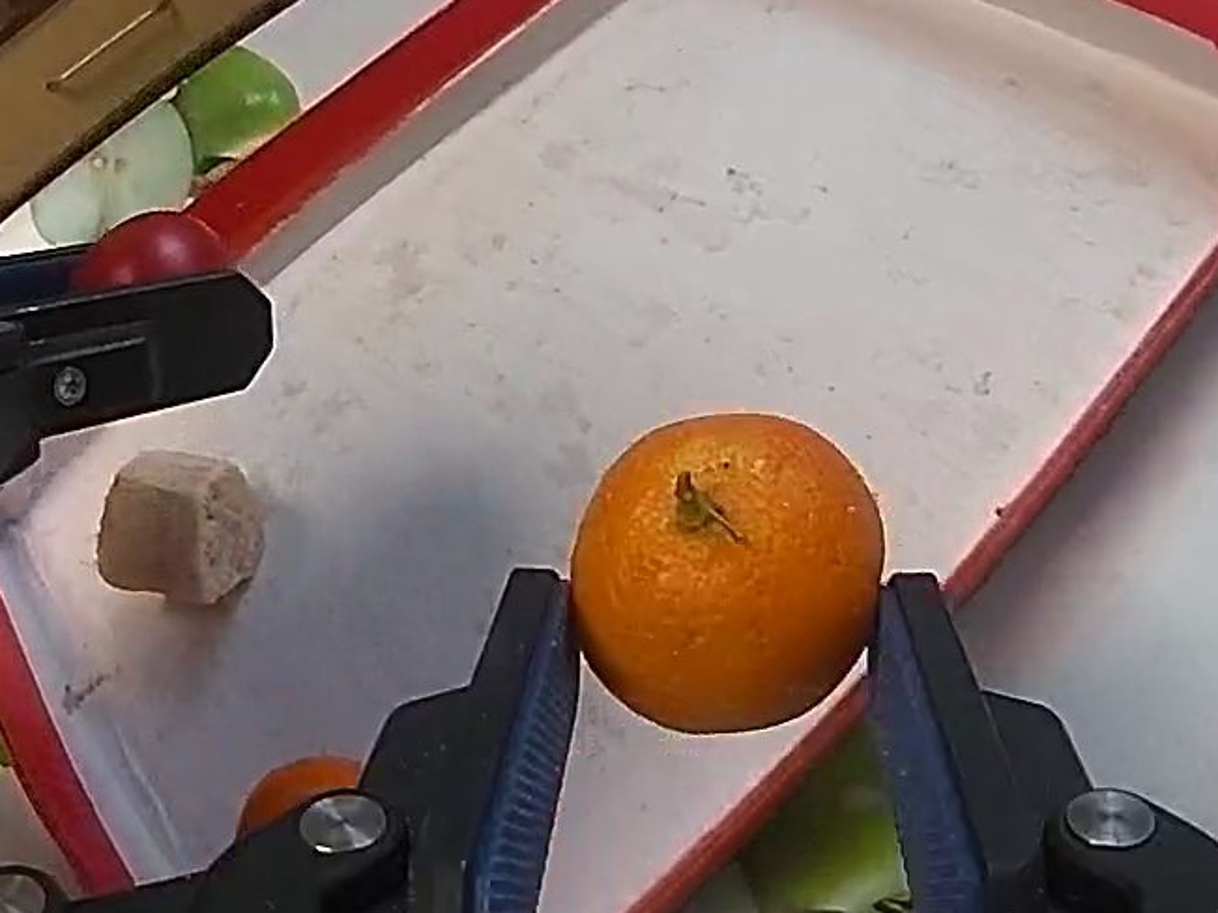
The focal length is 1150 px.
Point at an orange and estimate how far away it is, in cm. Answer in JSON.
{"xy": [732, 536], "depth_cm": 11.2}
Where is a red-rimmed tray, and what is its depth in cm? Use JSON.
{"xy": [700, 156], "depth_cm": 28.7}
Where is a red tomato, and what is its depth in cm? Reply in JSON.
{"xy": [148, 247], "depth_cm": 17.1}
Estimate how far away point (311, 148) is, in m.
0.291
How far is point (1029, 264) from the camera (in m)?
0.245
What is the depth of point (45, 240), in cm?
31.2
